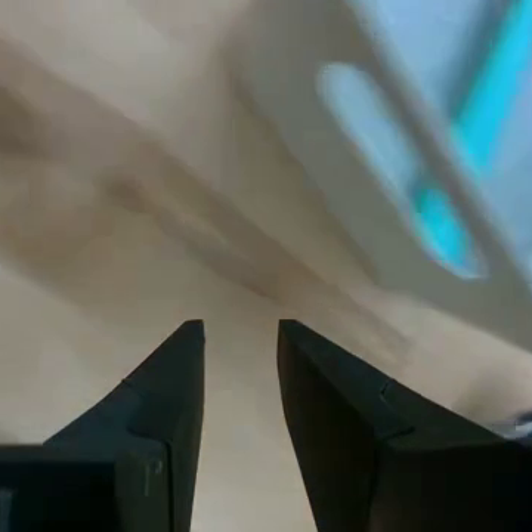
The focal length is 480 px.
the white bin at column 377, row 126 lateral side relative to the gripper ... right
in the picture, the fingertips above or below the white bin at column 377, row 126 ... below
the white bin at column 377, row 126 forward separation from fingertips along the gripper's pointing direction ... 7.9 centimetres
